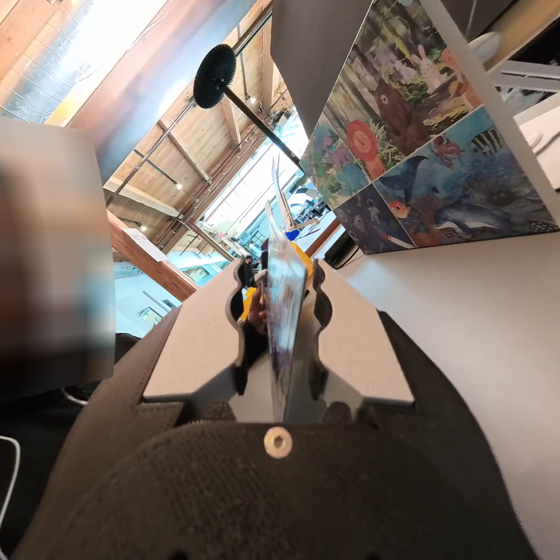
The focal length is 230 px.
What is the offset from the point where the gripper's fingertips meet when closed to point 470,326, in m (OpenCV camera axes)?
(0.146, 0.050, 0.027)

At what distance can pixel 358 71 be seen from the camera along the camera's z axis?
8.73 inches

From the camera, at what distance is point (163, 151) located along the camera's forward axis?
4.36 metres

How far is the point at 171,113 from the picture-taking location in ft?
11.98

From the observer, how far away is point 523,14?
0.487 feet

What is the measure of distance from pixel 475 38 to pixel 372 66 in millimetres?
72

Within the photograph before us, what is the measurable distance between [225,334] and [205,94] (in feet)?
6.96

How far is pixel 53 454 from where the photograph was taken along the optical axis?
265 mm

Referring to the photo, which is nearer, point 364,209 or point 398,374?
point 398,374

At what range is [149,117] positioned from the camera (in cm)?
218.7

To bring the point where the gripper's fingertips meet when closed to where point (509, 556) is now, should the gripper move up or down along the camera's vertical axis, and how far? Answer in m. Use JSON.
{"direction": "down", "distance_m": 0.060}

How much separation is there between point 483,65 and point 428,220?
0.448ft

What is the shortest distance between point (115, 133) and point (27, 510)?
2.80 meters

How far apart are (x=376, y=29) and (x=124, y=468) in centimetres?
29.3

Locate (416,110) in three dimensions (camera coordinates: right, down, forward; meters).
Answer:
(0.117, -0.146, 0.202)

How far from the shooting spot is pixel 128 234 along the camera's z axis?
6.698 feet

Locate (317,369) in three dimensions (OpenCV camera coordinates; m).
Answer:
(0.012, 0.028, 0.073)

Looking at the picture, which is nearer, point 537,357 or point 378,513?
point 378,513

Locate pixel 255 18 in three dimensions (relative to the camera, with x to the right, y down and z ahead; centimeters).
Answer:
(-37.0, -387.3, 348.4)

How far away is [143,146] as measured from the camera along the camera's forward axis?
3779mm

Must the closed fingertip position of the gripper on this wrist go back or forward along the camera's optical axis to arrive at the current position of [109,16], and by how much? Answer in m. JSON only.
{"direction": "forward", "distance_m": 1.447}

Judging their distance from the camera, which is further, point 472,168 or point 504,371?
point 472,168

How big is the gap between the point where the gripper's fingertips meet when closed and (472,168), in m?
0.18

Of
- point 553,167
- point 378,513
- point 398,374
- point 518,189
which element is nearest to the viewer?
point 378,513

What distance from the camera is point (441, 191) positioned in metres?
0.24

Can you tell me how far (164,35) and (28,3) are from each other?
36.64 inches

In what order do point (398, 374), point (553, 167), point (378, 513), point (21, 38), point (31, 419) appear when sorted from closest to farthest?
point (378, 513)
point (398, 374)
point (553, 167)
point (31, 419)
point (21, 38)
